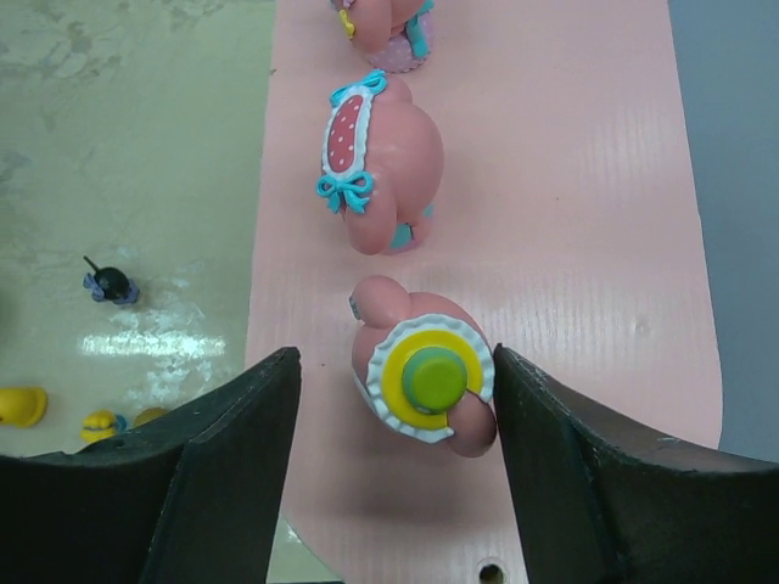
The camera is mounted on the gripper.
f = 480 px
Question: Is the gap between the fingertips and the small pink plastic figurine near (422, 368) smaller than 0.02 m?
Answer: no

